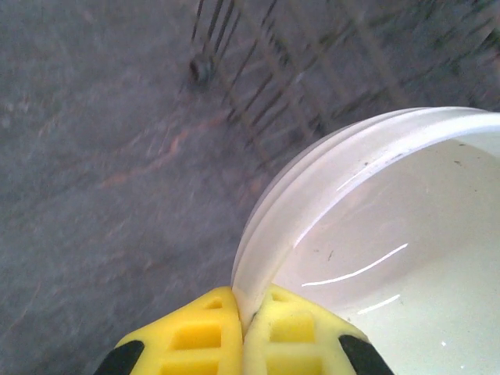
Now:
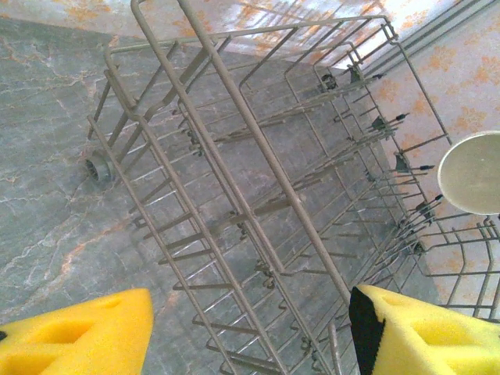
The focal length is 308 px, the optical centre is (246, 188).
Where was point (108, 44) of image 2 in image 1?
out of view
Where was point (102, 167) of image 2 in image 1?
[202, 67]
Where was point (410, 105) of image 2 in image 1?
out of view
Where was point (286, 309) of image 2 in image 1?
hidden
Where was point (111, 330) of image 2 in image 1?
on the gripper
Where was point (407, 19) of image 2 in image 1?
out of view
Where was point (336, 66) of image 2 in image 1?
out of view
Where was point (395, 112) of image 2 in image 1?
out of view
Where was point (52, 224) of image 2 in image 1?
[164, 114]
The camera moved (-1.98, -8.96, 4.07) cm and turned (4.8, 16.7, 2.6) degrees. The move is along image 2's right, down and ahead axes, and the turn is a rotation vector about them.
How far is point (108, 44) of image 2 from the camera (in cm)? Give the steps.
Same point in image 1: out of view, so can't triangulate
Depth ≈ 39.1 cm
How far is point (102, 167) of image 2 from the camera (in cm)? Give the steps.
Same point in image 1: (202, 67)
Lens distortion: small
Without the rotation = (202, 67) rotated by (-4.8, -16.7, -2.6) degrees = (101, 91)
Disparity in y = 91 − 167 = -76 px
Pixels from centre = 91 − 188 = -97 px
Depth = (focal length × move down − pixels from centre × move ahead) ÷ disparity = (308 × (-8.96) − (-97) × 4.07) ÷ (-76) = (-2759.68 − (-394.79)) ÷ (-76) = -2364.89 ÷ (-76) = 31.1 cm
